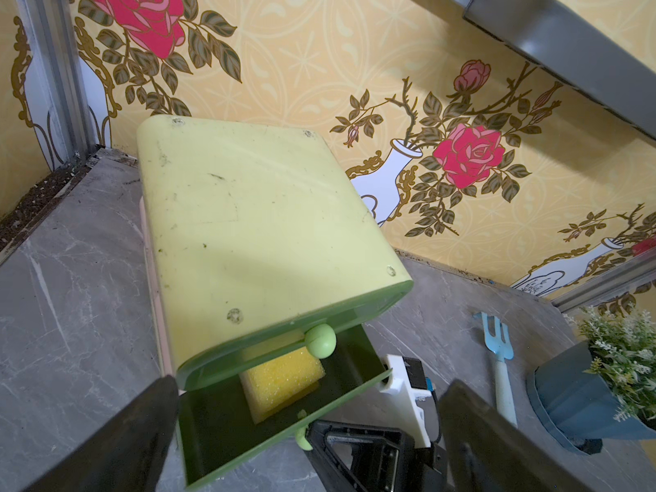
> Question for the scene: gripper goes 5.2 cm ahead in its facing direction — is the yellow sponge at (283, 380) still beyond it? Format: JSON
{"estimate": true}
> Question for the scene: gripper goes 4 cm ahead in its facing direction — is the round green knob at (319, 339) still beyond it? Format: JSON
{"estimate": true}
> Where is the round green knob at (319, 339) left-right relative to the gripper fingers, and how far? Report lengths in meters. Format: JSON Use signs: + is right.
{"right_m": 0.012}
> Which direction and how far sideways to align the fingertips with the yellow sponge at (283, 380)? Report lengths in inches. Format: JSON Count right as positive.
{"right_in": -0.6}
